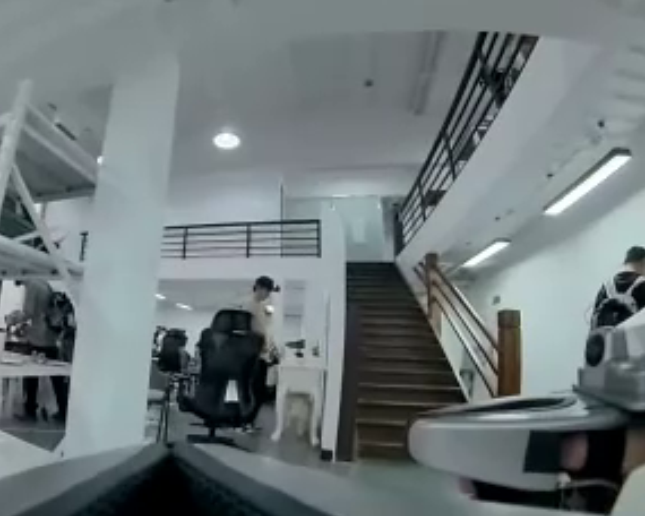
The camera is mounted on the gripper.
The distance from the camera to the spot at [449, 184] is 486.1 cm.
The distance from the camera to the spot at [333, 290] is 322.6 cm.
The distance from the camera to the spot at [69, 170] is 113.4 cm.
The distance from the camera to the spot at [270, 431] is 331.7 cm.
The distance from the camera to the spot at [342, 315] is 303.7 cm.
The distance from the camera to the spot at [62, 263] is 97.5 cm.
